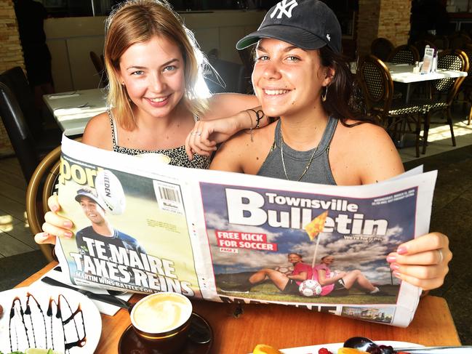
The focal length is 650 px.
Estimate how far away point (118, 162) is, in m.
0.877
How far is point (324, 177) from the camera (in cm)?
114.5
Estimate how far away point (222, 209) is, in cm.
86.2
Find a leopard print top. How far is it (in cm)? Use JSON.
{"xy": [171, 153], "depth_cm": 135.6}
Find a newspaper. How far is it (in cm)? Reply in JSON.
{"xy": [236, 232], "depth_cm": 87.3}
